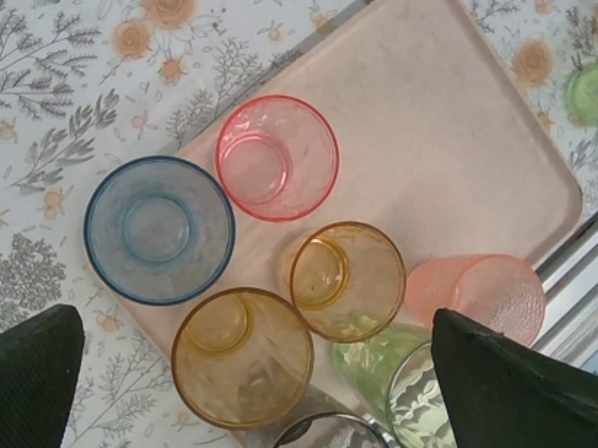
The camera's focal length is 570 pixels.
* **the spot at pixel x=79, y=50 depth:** 43 centimeters
* **the pale pink tray at pixel x=430, y=145 z-depth:** 51 centimeters
* **the spot at pixel x=576, y=313 camera depth:** 55 centimeters
* **sensor-to-spot at pixel x=437, y=408 distance:** 36 centimeters
* **depth reading for the spot at pixel x=545, y=39:** 54 centimeters
* **measured depth of the spot at pixel x=221, y=65:** 46 centimeters
* **the spot at pixel x=150, y=332 distance from viewpoint:** 44 centimeters
